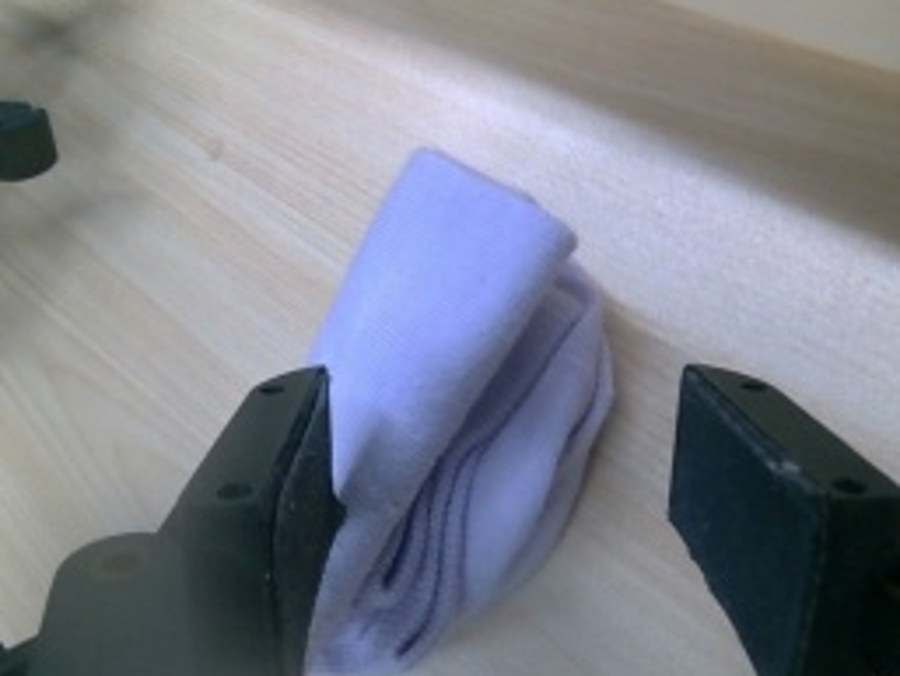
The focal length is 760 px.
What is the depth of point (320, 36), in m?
0.182
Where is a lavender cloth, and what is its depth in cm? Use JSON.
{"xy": [460, 348], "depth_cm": 11.4}
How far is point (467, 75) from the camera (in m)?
0.160
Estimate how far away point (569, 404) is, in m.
0.129
